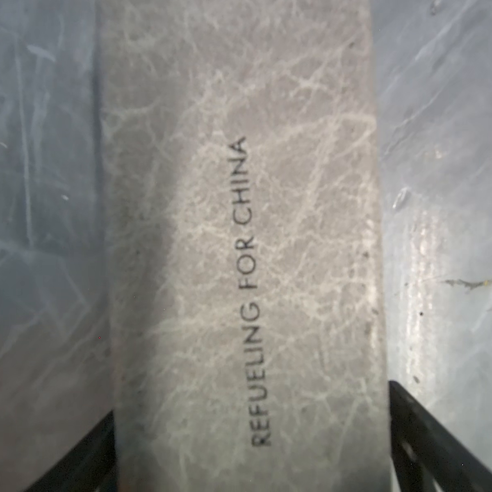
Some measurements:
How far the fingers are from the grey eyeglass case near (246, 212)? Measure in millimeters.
65 millimetres
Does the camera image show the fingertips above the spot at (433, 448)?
yes
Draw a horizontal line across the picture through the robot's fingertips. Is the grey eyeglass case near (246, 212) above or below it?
above
